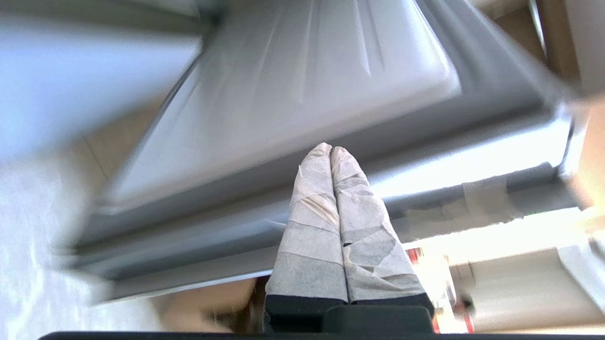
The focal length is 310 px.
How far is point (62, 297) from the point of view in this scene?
94.2 cm

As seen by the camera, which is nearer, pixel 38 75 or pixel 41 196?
pixel 38 75

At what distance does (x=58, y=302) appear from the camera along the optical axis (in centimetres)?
92.8

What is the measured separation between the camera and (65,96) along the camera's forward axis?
58.6cm

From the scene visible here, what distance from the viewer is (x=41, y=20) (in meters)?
0.39

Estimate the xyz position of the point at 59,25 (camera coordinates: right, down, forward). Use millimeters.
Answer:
(-314, -192, 404)

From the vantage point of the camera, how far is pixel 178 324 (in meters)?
1.17

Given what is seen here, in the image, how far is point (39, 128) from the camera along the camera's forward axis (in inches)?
26.69

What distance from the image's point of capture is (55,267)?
3.126 feet

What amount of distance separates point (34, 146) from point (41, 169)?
31.9 cm

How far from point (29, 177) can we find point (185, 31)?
30.60 inches

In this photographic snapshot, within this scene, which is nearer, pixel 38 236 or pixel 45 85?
pixel 45 85

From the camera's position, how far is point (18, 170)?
3.175ft

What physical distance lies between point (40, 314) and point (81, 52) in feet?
2.73

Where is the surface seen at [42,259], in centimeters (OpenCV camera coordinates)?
(-78.3, 26.5, 93.7)

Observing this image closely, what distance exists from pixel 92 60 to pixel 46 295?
793mm

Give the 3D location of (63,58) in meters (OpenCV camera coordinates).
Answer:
(-0.350, -0.168, 0.456)

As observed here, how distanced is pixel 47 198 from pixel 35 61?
78.0 cm

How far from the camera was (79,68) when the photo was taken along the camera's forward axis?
1.689ft
